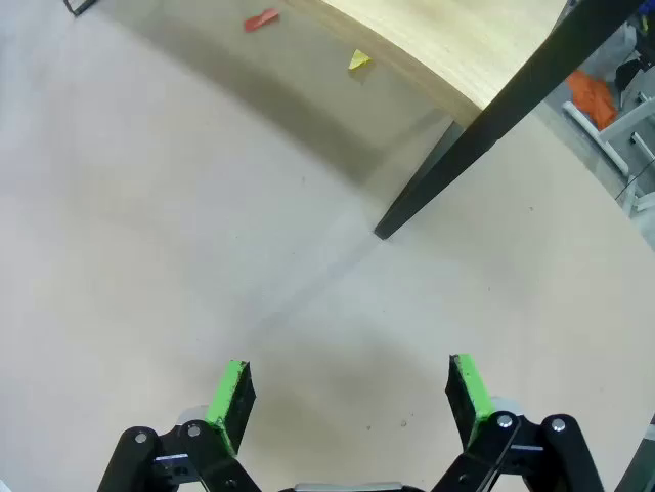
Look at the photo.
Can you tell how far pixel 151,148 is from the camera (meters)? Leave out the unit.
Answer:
0.268
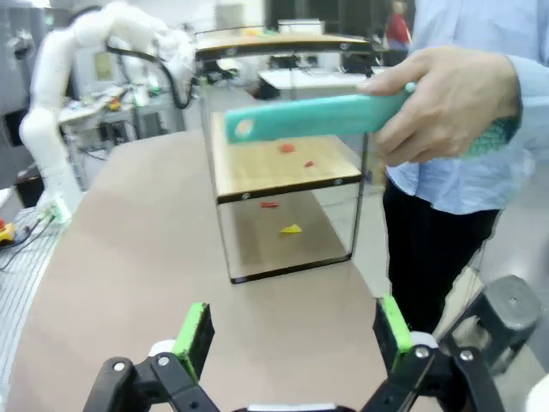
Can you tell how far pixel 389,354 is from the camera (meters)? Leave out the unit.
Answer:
0.102
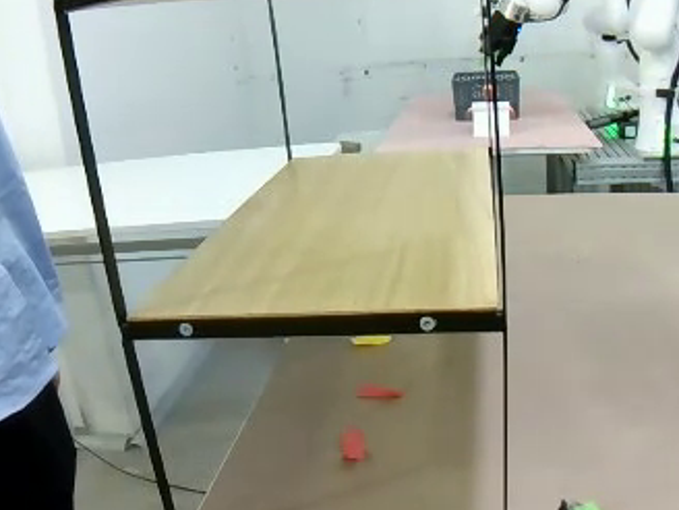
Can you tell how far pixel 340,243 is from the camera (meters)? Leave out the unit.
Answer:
0.468
